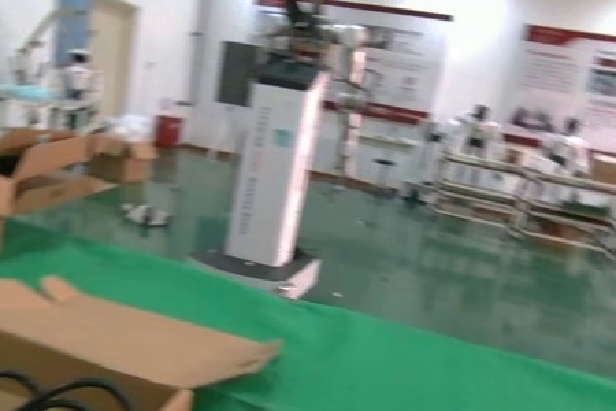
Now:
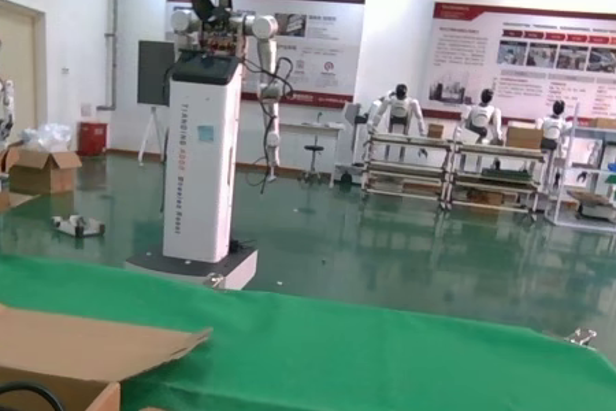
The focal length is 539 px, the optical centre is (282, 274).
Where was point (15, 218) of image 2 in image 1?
[91, 202]
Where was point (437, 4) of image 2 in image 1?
[529, 27]
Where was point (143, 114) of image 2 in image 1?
[218, 112]
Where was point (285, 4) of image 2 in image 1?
[372, 16]
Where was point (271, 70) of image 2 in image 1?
[353, 80]
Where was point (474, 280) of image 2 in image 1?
[537, 315]
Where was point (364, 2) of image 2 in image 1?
[453, 19]
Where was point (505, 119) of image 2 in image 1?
[589, 151]
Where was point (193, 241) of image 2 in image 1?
[258, 244]
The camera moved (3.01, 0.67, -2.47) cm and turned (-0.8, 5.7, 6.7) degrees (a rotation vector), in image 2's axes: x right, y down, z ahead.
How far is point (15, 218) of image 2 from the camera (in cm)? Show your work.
Match in image 1: (91, 202)
Lens distortion: small
Corrected for the turn = (91, 202) rotated by (0.8, -5.7, -6.7) degrees = (20, 218)
Disparity in x = 20 - 15 = 5 px, too small to triangulate
Depth ~ 419.6 cm
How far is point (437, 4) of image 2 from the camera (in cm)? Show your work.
Match in image 1: (529, 27)
Lens distortion: small
Corrected for the turn = (529, 27) rotated by (0.8, -5.7, -6.7) degrees = (439, 4)
Disparity in x = 439 - 437 = 2 px, too small to triangulate
Depth ~ 610.7 cm
